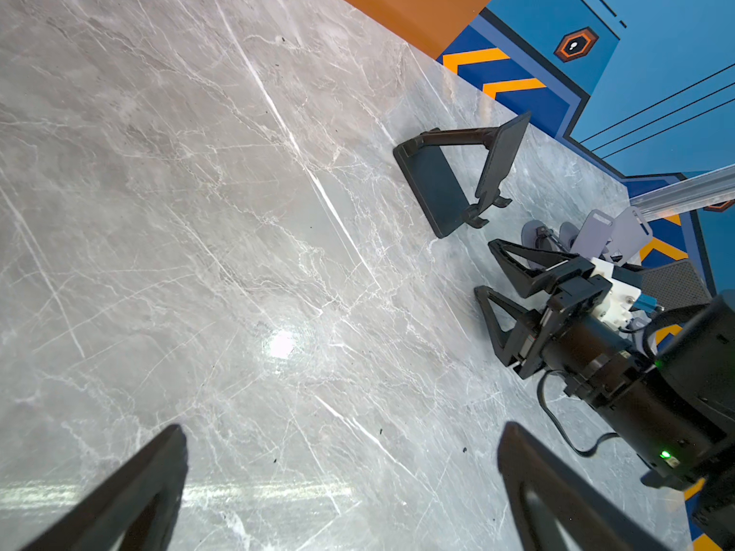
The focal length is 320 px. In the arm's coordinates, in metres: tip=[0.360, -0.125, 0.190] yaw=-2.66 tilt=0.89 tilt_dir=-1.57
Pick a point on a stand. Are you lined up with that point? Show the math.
Stand: pixel (435, 190)
Where the gripper would land, going straight down: (230, 394)
Error right in the picture ≈ 0.209 m
Error up in the picture ≈ 0.201 m
Picture right, in the arm's axes = (cos(yaw), sin(yaw)) = (cos(-2.66), sin(-2.66)) = (-0.886, -0.463)
Picture up, in the arm's axes = (-sin(yaw), cos(yaw)) = (0.463, -0.886)
Move = error right × picture right + error up × picture up = 0.209 × (-0.886, -0.463) + 0.201 × (0.463, -0.886) = (-0.092, -0.275) m
New position = tip + move = (0.360, -0.125) + (-0.092, -0.275) = (0.268, -0.400) m
Distance to move = √((-0.092)² + (-0.275)²) = 0.290 m
Lined up (within 0.02 m)? 0.290 ≥ 0.02, so no
